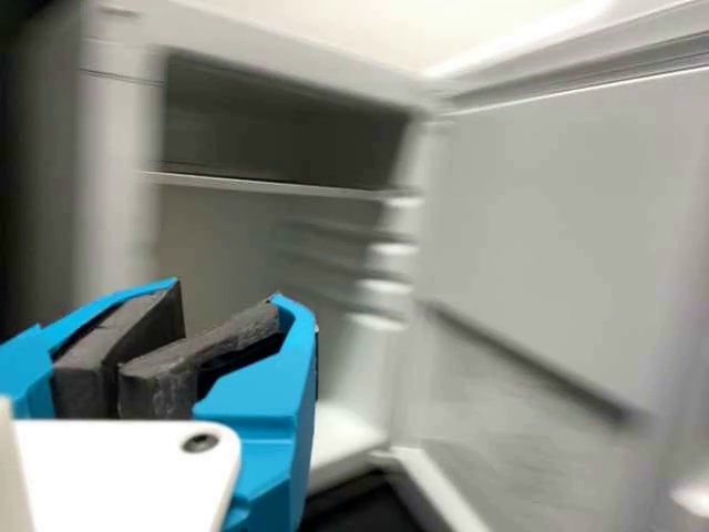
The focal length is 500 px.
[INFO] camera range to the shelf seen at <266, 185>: 35.8 cm
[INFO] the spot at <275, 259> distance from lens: 38.0 cm
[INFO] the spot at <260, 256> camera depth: 37.1 cm
